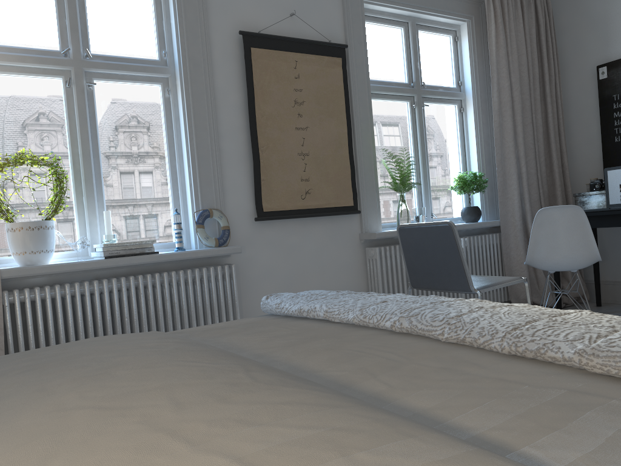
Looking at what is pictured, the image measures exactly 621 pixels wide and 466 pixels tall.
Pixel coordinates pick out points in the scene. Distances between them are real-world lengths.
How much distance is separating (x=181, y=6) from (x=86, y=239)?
1409 mm

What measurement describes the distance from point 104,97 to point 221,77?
26.2 inches

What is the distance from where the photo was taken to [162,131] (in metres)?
3.10

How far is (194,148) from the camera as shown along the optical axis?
10.0 feet

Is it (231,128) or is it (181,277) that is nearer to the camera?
(181,277)

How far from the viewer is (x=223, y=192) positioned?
3.16 metres

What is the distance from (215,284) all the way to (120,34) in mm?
1487

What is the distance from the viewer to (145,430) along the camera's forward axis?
0.61 m

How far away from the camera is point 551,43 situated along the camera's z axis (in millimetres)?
4461

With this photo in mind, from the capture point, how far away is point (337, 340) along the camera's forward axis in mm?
1201

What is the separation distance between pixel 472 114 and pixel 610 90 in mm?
1067

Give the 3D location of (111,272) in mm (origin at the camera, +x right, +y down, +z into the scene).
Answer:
(-1043, 154, 2824)

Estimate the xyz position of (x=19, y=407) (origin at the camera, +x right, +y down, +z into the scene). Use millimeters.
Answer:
(-403, 227, 743)

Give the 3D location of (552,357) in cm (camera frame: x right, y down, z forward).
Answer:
(40, 19, 88)

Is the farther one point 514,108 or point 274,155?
point 514,108

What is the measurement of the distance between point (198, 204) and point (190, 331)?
1573mm

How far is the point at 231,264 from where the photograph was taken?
3.04 m

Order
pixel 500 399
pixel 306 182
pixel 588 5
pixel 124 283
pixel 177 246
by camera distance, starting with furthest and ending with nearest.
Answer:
pixel 588 5 > pixel 306 182 > pixel 177 246 > pixel 124 283 > pixel 500 399

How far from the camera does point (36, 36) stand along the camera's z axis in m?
2.77

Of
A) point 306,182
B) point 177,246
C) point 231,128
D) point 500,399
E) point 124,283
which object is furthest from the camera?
point 306,182

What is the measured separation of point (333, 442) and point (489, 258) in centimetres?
384

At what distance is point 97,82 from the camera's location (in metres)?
2.92

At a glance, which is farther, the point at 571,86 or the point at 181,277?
the point at 571,86
